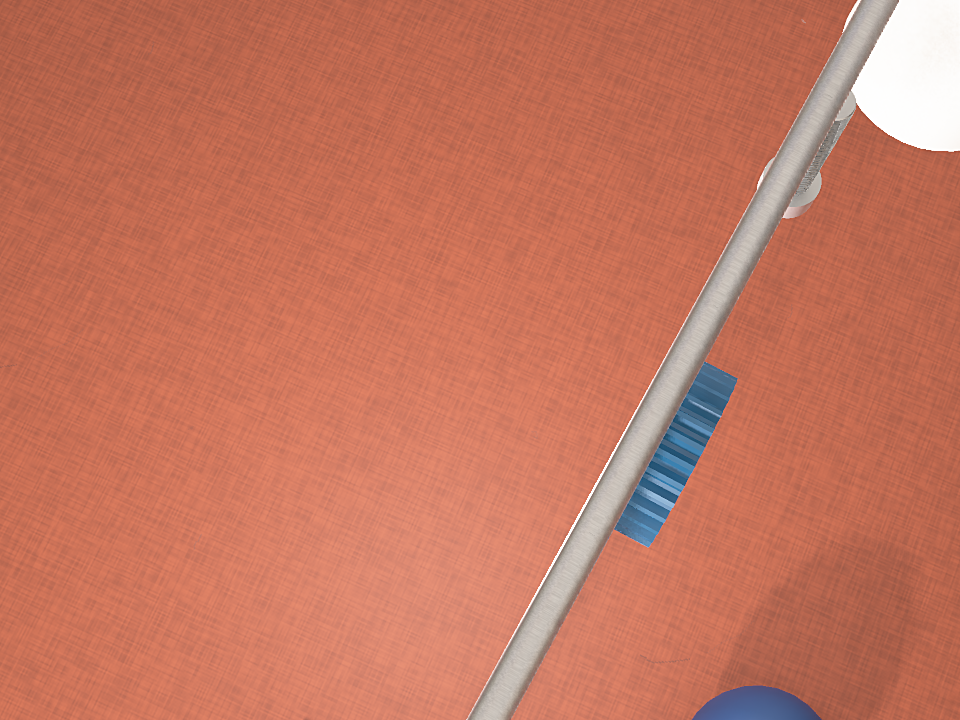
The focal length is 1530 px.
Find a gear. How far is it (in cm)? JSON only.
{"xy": [677, 455], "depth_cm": 37.0}
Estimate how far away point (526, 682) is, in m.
0.342
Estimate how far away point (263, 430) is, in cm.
79.1
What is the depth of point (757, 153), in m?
0.835
